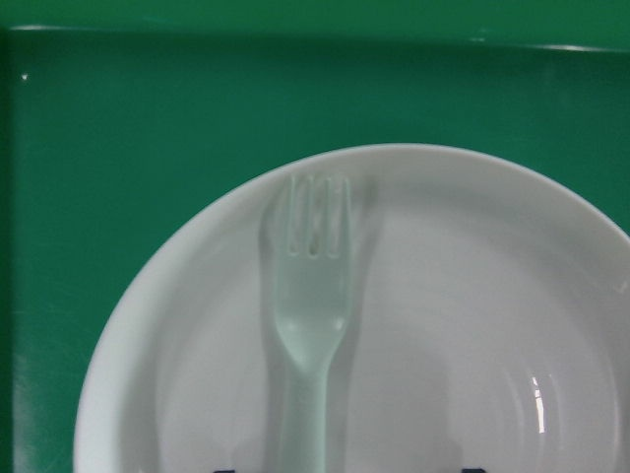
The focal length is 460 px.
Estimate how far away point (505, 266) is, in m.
0.151
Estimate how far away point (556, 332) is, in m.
0.152
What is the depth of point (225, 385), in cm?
14.9
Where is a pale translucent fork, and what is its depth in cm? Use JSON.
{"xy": [313, 250], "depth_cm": 14.5}
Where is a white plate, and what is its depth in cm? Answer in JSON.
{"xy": [484, 357], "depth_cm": 15.1}
